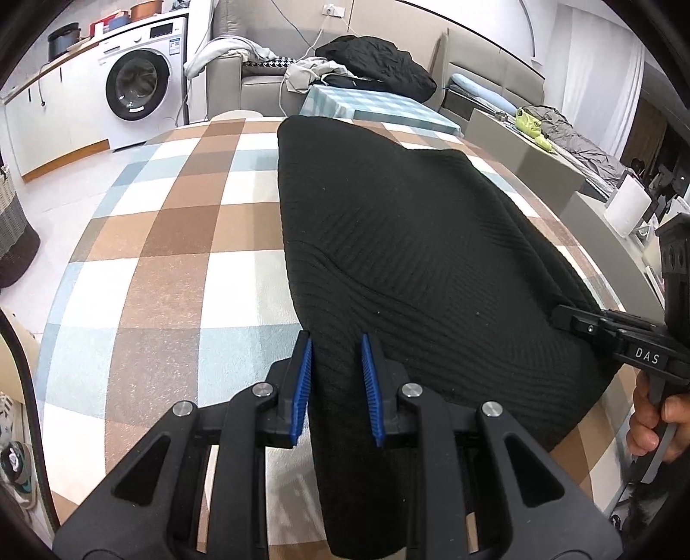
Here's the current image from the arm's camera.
Input: quick q: the spot at (256, 407) farther from cam than the spot at (222, 235)? Answer in JSON.
Output: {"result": false}
Input: quick q: the spot at (462, 75) farther from cam than the spot at (324, 266)? Answer in JSON.
Output: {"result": true}
Input: quick q: the spot at (217, 234) farther from cam than the spot at (129, 149)? Answer in JSON.
Output: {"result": false}
Input: Range to the spot at (327, 93)? Answer in meters. Answer in JSON.
Output: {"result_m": 1.146}
Input: What's the as-the-crow-flies distance from the spot at (129, 149) to the spot at (462, 75)? Answer in meters. Answer in JSON.
Output: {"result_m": 3.034}
